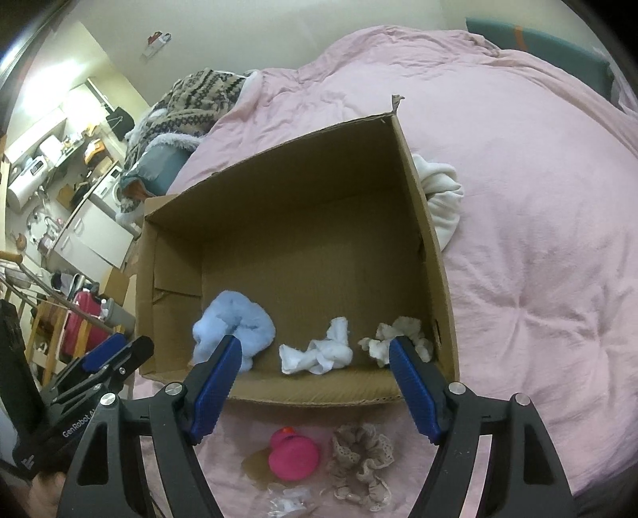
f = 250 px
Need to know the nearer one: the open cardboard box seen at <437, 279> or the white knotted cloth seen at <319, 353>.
open cardboard box
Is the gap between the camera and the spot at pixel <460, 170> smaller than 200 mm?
No.
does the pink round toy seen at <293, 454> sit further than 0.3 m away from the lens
No.
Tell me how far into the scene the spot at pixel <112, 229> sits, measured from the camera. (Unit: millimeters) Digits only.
1970
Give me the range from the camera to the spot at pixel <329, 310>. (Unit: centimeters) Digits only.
23.7
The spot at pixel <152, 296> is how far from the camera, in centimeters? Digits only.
23.2
